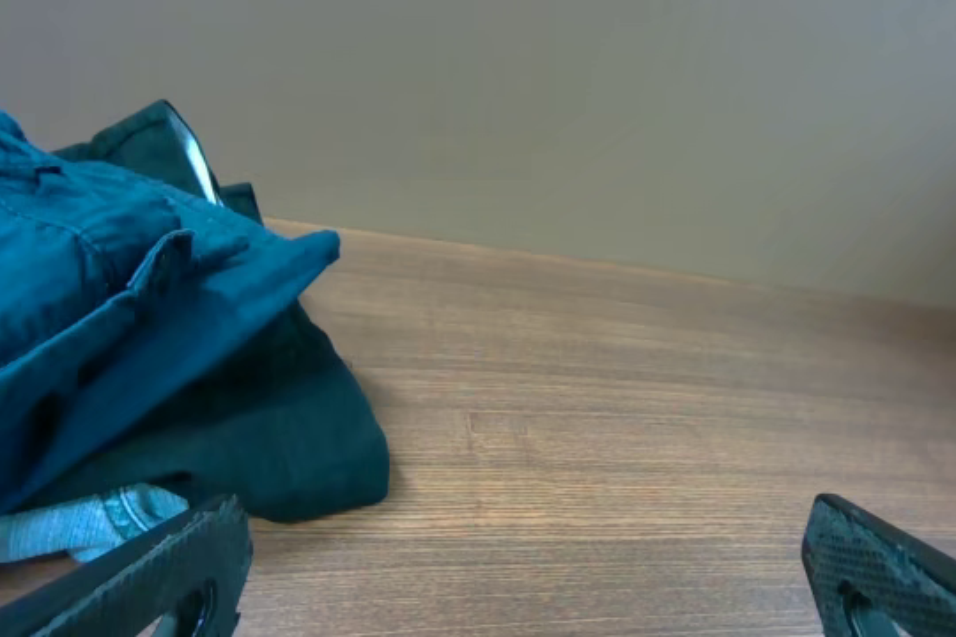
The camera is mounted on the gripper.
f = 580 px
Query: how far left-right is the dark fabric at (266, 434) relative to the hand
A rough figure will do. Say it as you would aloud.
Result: five inches to the left
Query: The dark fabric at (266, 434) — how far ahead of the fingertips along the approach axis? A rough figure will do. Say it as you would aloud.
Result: six inches
